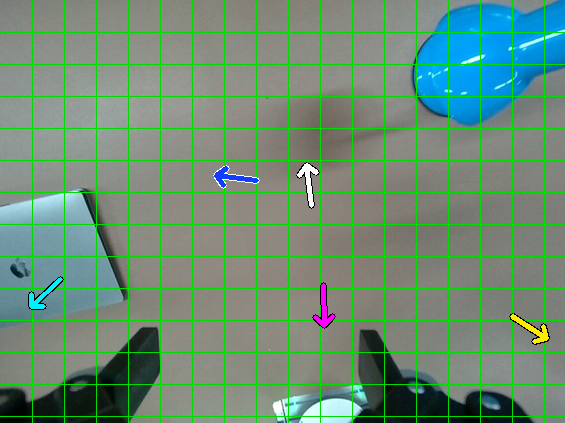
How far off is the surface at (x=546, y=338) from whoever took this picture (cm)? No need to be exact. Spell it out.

Sixty-nine centimetres

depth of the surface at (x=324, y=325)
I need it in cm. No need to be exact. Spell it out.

Sixty-six centimetres

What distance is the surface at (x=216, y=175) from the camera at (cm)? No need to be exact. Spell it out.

Fifty-seven centimetres

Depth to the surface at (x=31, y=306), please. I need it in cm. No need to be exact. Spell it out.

Sixty centimetres

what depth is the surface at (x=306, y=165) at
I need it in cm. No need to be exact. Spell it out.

Fifty-eight centimetres

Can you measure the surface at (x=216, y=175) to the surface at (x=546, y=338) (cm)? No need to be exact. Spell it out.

Seventy-four centimetres

